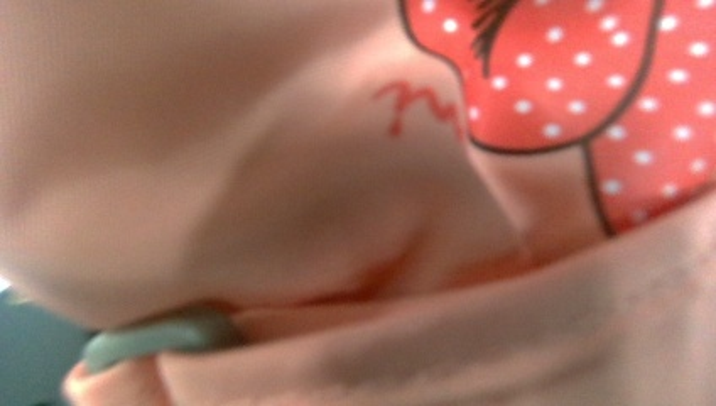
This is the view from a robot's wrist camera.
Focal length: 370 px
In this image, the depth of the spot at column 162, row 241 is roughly 0.10 m.
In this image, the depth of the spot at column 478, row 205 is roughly 0.11 m.
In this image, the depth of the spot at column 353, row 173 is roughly 0.10 m.
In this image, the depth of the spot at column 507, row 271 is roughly 0.10 m.
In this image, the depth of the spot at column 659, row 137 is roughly 0.10 m.
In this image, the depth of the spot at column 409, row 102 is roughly 0.11 m.
